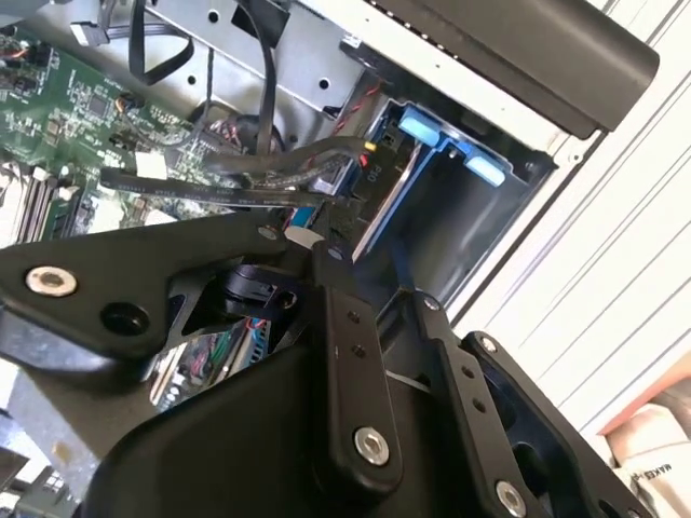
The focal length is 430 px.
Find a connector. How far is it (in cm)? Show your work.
Location: (90, 35)
Edge pixels: (73, 34), (107, 34)
Span in pixels = 107 - 73 = 34 px
True span ~ 2.1 cm
Depth = focal length * true span / span in pixels = 430 * 2.1 / 34 = 26.6 cm
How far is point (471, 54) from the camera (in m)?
0.144
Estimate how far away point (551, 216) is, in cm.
34.4
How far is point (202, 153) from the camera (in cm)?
30.8
